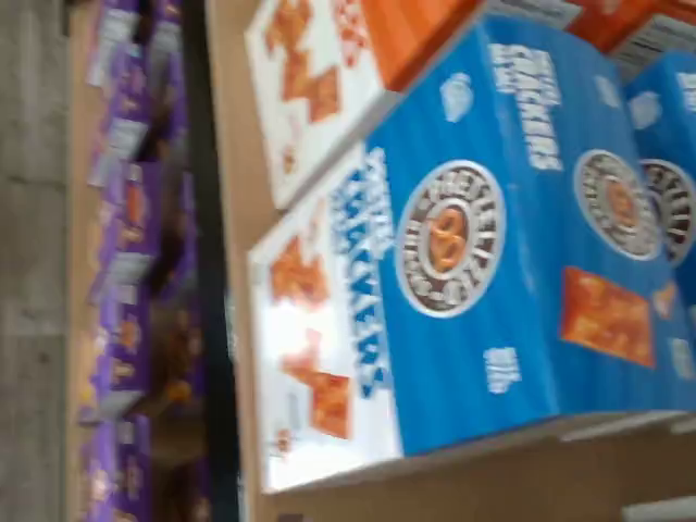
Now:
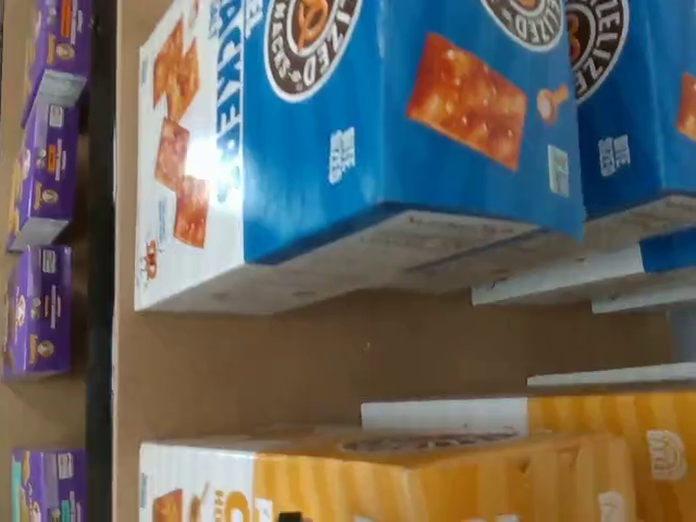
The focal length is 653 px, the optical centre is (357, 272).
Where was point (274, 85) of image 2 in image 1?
[415, 302]
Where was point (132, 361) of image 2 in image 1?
out of view
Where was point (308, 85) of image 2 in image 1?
[452, 305]
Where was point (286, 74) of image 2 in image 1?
[426, 293]
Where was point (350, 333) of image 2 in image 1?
[457, 489]
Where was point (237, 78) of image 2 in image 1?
[370, 292]
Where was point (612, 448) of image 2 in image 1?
out of view
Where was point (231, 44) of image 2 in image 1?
[359, 262]
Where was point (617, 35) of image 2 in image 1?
[686, 215]
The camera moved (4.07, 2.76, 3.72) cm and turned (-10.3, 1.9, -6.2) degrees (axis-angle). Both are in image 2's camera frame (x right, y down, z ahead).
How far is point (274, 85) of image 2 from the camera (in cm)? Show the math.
Same point in image 1: (415, 302)
Lens distortion: small
Without the rotation = (415, 302) rotated by (10.3, -1.9, 6.2) degrees = (396, 189)
Parallax in x = 396 - 274 = 122 px
Pixels from centre = 396 - 357 = 39 px
Depth = (focal length × move right - pixels from centre × move ahead) / parallax = (653 × 4.07 - 39 × 3.72) / 122 = (2657.71 - 145.08) / 122 = 2512.63 / 122 = 20.6 cm
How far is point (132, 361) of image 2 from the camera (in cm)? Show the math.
Same point in image 1: out of view, so can't triangulate
Depth ≈ 31.9 cm
